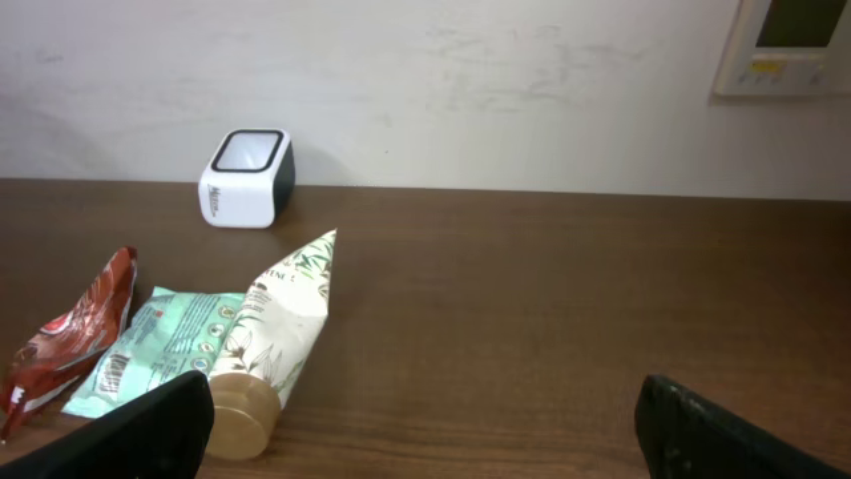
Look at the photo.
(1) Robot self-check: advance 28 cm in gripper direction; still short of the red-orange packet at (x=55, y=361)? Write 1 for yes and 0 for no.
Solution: 0
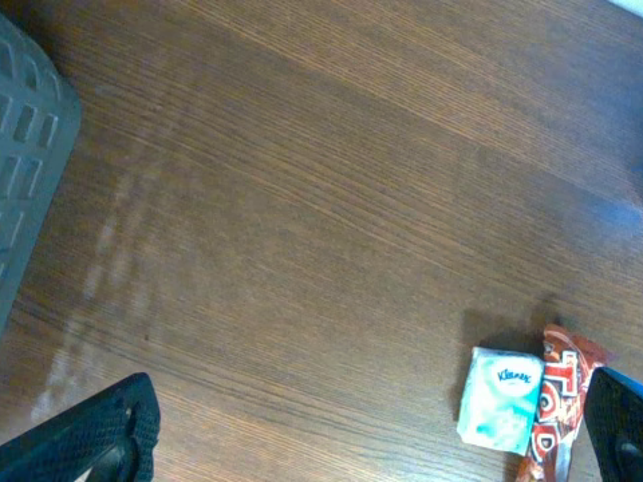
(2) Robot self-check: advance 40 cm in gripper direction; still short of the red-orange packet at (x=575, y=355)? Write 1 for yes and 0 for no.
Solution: 0
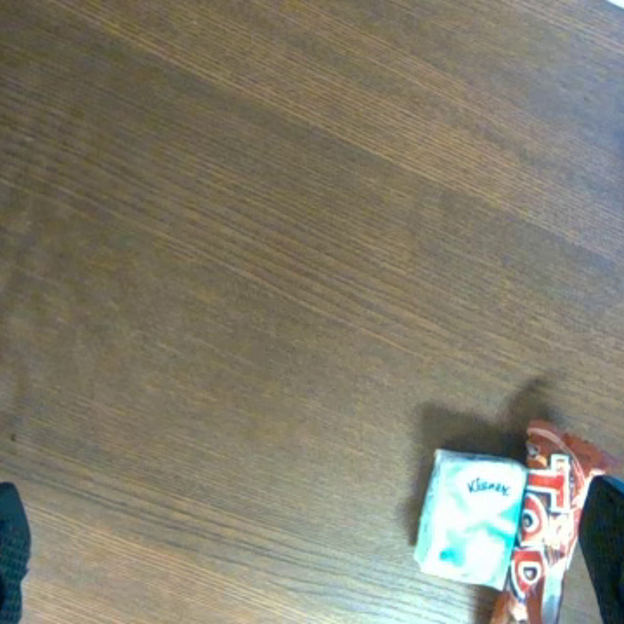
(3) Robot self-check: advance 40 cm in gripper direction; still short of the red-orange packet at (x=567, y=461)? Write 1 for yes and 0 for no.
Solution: 0
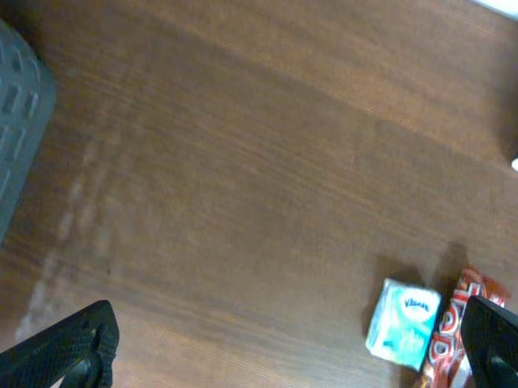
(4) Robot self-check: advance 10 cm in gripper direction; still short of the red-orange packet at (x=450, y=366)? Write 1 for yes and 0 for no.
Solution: 1
